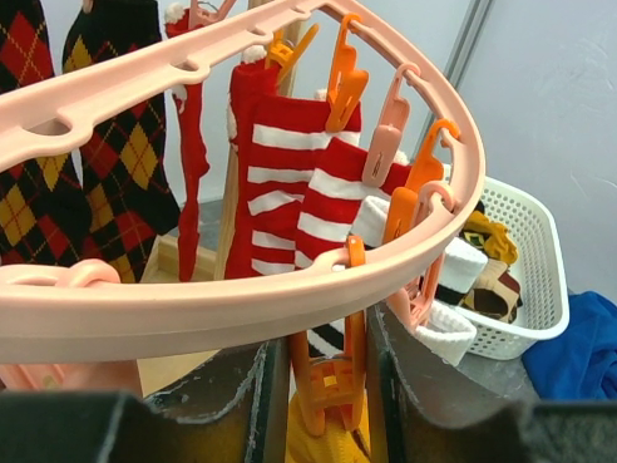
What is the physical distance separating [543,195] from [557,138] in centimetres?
10.0

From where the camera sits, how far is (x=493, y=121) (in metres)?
0.894

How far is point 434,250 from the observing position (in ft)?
0.452

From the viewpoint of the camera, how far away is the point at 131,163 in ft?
1.350

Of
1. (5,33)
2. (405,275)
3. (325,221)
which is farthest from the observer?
(5,33)

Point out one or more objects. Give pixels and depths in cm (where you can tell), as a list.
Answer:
- ring (179,308)
- dangling orange clip (329,379): 13.9 cm

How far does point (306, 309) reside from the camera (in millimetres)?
105

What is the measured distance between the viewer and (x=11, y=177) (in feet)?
1.317

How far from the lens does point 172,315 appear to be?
0.304ft

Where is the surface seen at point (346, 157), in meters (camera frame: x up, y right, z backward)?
(0.040, 0.021, -0.265)

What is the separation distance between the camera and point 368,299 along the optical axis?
119 millimetres

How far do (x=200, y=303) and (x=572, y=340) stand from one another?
0.650 meters

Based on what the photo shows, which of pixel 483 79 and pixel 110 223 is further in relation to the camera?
pixel 483 79

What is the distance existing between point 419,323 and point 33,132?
14.5 cm

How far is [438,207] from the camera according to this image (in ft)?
0.525

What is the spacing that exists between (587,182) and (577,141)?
0.226 feet

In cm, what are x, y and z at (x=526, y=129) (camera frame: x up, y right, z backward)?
(17.8, 38.1, -84.1)

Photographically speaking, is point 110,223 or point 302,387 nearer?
point 302,387
